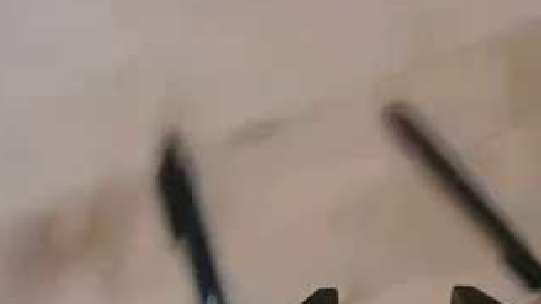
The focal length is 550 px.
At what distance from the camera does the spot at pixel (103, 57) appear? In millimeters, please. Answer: approximately 208 mm
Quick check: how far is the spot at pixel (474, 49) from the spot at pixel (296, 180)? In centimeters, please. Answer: approximately 10.5 cm
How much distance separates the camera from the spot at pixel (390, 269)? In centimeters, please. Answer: approximately 24.8 cm
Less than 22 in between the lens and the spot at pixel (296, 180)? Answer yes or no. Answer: yes
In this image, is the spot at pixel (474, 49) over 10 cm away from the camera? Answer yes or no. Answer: yes
